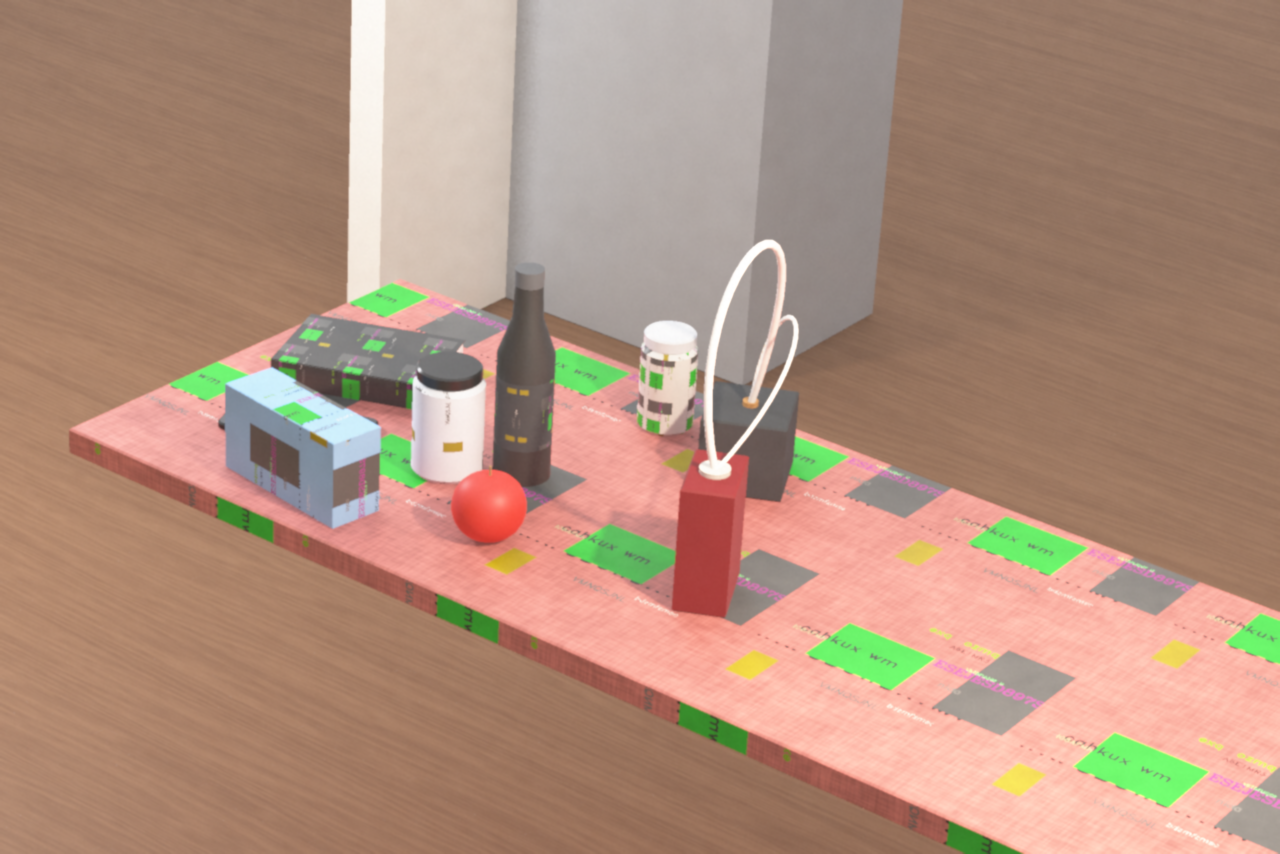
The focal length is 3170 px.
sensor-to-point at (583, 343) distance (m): 4.99
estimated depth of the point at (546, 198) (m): 5.00
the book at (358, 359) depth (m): 3.41
